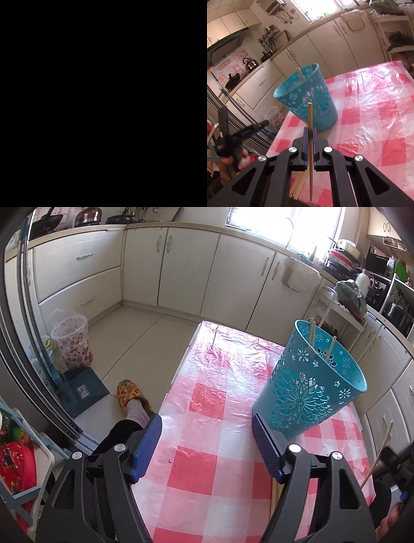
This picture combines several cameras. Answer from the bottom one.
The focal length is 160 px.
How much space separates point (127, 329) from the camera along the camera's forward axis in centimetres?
104.6

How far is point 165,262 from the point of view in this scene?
3.028 feet

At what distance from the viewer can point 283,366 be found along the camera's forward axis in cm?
17.9

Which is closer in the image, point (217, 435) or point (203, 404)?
point (217, 435)

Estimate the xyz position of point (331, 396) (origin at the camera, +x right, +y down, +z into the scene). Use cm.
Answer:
(13.0, 2.2, 12.6)

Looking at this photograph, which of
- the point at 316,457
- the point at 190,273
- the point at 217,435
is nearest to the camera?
the point at 316,457

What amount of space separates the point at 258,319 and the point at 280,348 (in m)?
0.76

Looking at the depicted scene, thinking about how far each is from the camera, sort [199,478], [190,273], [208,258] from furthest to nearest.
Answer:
[190,273] > [208,258] > [199,478]

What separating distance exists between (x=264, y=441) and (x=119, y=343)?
106.9cm

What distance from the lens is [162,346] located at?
1.00 m

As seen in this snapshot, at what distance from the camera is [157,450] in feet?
0.58

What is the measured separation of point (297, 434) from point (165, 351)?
89.7cm

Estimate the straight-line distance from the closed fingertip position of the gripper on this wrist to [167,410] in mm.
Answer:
107

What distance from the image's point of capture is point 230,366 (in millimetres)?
322

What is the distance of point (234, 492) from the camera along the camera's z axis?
0.16 meters

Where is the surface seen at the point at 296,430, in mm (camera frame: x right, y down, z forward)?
(126, 77, 187)

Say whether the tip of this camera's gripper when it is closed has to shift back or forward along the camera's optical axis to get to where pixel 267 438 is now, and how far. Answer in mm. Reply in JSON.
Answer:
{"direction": "back", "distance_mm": 45}

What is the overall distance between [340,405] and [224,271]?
106.2 cm

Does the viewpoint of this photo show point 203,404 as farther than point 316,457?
Yes

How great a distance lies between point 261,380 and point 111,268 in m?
1.32

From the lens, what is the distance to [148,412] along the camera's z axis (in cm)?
63.1

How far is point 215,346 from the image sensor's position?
0.35 m

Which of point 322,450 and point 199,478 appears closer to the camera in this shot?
point 199,478

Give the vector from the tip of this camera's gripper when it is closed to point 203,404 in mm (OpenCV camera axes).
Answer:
(-4, 10, 117)

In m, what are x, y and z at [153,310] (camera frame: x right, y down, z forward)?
(-0.450, -0.556, 1.229)

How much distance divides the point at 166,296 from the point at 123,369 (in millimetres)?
688

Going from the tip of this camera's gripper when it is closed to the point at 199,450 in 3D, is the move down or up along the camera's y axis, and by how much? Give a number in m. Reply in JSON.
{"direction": "down", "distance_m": 0.064}
